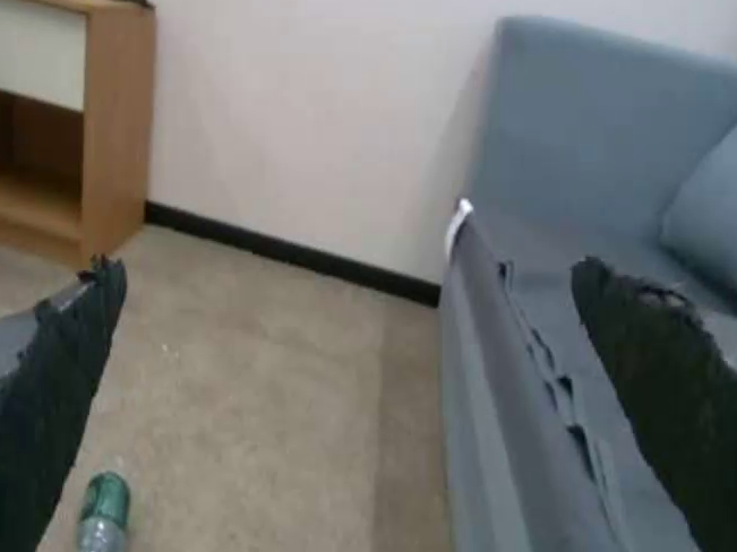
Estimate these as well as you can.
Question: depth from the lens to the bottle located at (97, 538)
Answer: 61.8 centimeters.

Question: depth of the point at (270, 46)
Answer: 136.5 centimeters.

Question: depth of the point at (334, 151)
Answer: 141.3 centimeters.

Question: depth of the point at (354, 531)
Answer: 81.1 centimeters.

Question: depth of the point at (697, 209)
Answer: 107.7 centimeters.

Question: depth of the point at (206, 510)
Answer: 76.2 centimeters.

